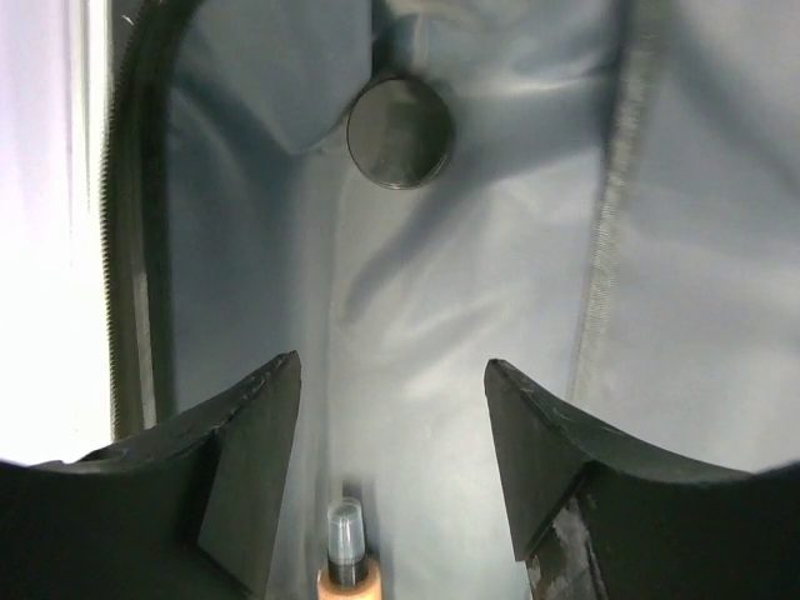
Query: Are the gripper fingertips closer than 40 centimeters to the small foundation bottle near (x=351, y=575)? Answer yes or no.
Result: yes
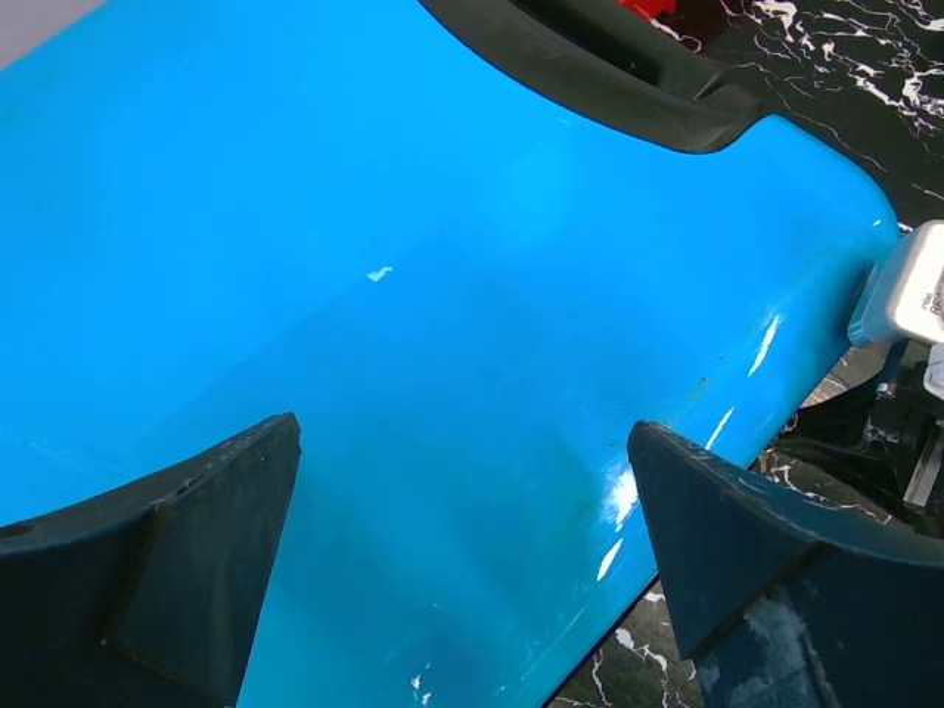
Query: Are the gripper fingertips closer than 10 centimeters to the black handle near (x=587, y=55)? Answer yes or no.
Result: no
